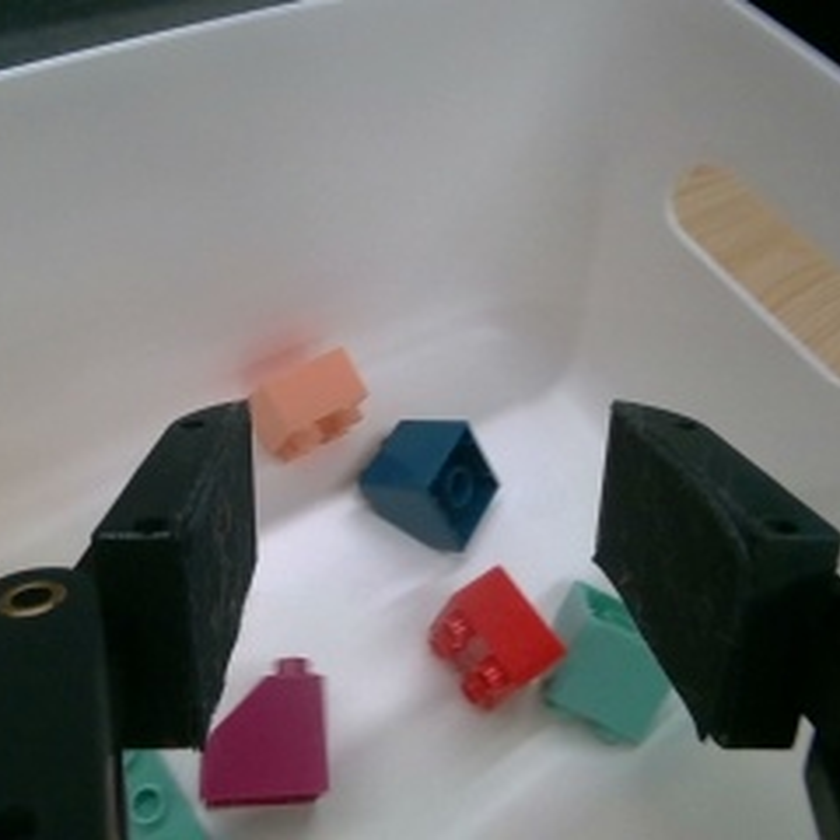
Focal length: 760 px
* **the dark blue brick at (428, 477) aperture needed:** 3.9 cm
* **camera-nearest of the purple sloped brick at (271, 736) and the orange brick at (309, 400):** the purple sloped brick
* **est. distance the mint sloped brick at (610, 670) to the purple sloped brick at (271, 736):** 10.1 cm
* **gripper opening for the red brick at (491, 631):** 3.0 cm
